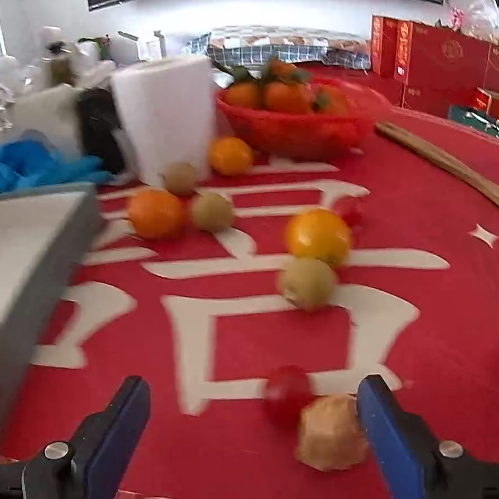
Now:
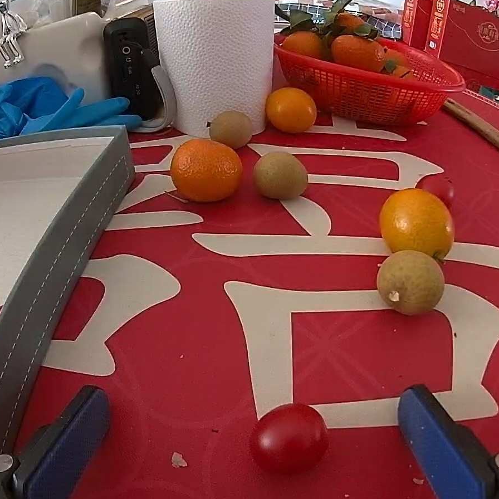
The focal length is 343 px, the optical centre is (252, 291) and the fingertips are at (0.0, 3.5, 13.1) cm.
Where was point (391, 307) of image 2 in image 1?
[296, 306]
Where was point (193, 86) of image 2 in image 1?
[149, 144]
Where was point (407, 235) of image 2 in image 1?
[310, 248]
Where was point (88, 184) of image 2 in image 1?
[63, 229]
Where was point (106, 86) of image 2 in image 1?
[80, 146]
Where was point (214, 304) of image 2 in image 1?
[155, 313]
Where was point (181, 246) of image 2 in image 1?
[134, 273]
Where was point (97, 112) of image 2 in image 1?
[74, 169]
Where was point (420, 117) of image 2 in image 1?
[351, 147]
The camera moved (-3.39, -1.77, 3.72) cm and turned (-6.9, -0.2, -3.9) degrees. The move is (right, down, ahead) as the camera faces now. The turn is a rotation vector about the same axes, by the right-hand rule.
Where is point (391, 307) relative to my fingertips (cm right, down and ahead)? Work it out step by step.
In image 1: (296, 306)
Lens distortion: too large to triangulate
Estimated depth ≈ 13.4 cm
Right of the camera ≈ 5.8 cm
Down from the camera ≈ 0.6 cm
Offset = (right, down, depth) − fingertips = (5.8, 0.6, 13.4) − (0.0, 3.5, 13.1) = (5.8, -2.9, 0.3) cm
Would the fingertips close on that exact spot? no
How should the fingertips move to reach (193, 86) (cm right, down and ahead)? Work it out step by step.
In image 1: (149, 144)
Lens distortion: too large to triangulate
Estimated depth ≈ 18.3 cm
Right of the camera ≈ -3.7 cm
Down from the camera ≈ -12.8 cm
Offset = (right, down, depth) − fingertips = (-3.7, -12.8, 18.3) − (0.0, 3.5, 13.1) = (-3.7, -16.3, 5.2) cm
Would the fingertips close on that exact spot? no
